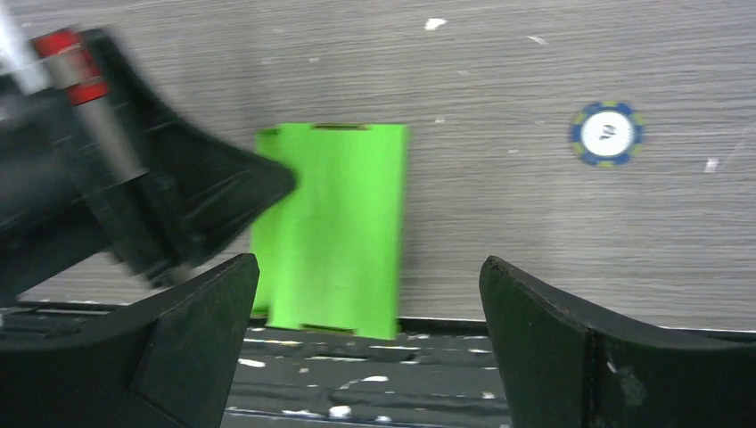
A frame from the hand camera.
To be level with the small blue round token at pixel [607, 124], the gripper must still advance 0.11 meters.
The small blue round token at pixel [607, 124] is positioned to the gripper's right.
